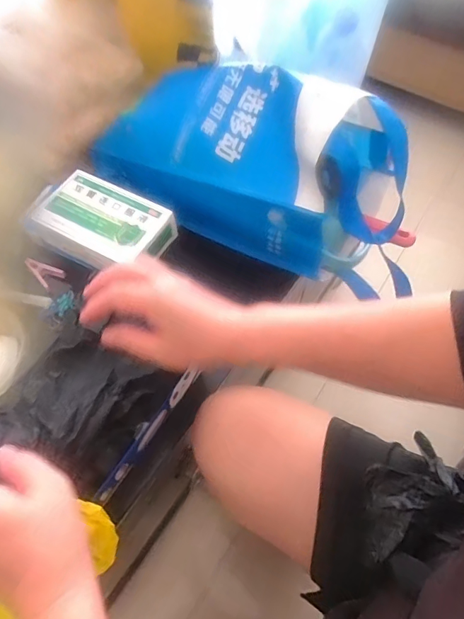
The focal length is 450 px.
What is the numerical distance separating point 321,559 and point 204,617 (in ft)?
2.659

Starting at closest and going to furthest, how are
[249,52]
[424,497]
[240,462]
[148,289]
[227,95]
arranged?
[148,289]
[424,497]
[240,462]
[227,95]
[249,52]

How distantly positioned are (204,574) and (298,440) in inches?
34.45

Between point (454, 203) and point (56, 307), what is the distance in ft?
3.997

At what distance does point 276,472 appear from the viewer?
42.9cm

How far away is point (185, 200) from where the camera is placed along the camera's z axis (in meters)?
0.548

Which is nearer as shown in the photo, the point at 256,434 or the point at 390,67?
the point at 256,434

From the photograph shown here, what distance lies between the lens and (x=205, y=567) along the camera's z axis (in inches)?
44.20

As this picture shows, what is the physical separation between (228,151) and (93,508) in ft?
1.262

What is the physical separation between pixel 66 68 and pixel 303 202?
0.341 m

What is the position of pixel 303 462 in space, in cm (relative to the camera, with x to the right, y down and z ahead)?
(6.8, 14.5, 42.7)

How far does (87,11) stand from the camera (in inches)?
21.21

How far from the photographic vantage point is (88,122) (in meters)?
0.575

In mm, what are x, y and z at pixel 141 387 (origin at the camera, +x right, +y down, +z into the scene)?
(-81, 70, 404)

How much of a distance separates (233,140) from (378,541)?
0.425 metres

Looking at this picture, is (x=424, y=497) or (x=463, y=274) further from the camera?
(x=463, y=274)

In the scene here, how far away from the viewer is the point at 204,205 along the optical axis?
536mm

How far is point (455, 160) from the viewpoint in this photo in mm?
1311

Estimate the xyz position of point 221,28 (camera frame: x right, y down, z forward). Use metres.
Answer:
(-0.015, -0.400, 0.640)

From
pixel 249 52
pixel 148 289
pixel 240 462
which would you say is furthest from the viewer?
pixel 249 52

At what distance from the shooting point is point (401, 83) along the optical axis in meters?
1.295

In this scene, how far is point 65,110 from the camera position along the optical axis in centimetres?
55.8

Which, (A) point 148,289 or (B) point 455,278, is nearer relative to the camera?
(A) point 148,289
